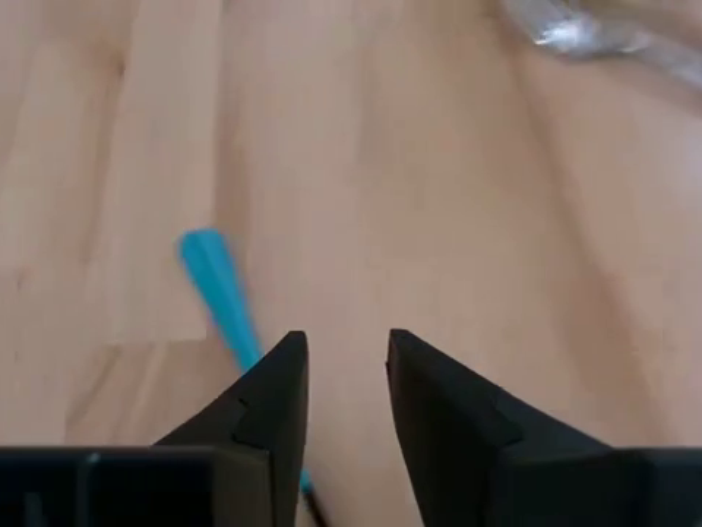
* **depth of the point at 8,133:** 8 inches
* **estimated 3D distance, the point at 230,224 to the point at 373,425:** 4 inches
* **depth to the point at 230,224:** 7 inches
